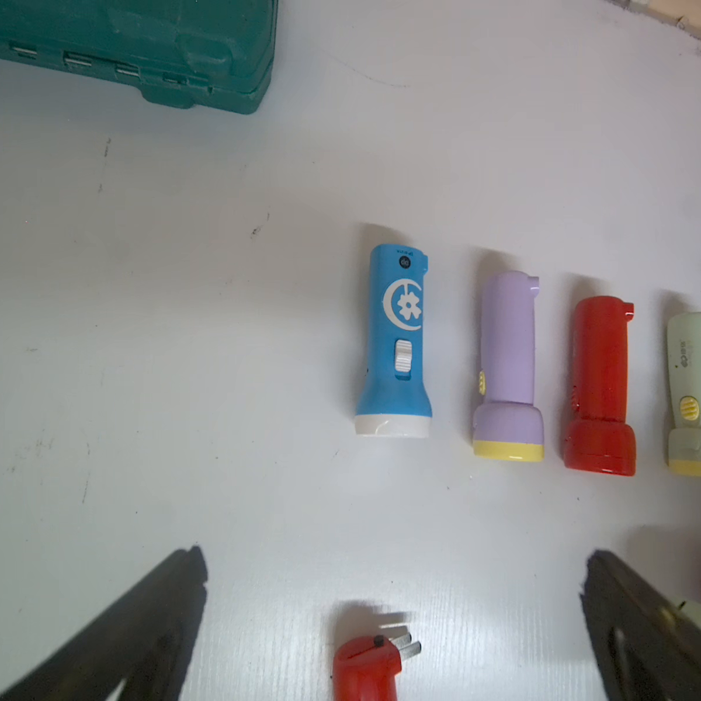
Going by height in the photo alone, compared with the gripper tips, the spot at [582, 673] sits lower.
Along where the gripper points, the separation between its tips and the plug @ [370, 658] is 6.6 cm.
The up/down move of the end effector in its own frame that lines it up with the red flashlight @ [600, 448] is 8.8 cm down.
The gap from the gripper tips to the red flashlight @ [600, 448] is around 22.2 cm.
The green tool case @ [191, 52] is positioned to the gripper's left.
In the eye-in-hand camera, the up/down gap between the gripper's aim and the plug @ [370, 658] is 16.7 cm down.
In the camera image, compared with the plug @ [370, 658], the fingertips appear higher.
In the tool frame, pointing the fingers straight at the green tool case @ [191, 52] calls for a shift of 11.1 cm left and 12.8 cm up.
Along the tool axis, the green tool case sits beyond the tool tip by 19.7 cm.
